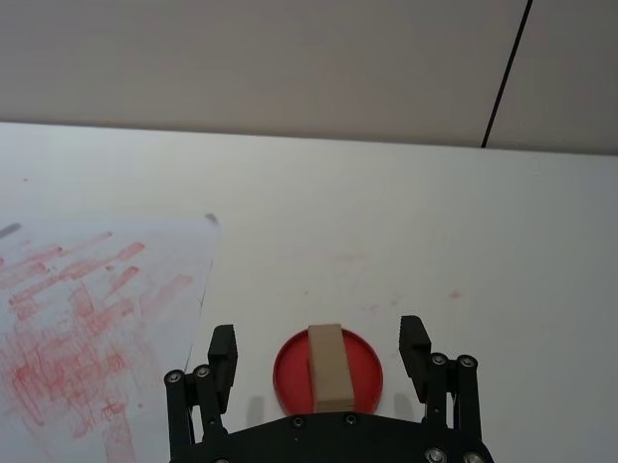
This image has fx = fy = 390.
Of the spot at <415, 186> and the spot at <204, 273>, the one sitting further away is the spot at <415, 186>.
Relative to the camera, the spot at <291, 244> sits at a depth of 327 millimeters.
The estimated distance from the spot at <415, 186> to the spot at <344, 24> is 166 millimeters.
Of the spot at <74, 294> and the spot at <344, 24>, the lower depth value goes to the spot at <74, 294>.
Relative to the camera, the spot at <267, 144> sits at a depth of 429 millimeters.
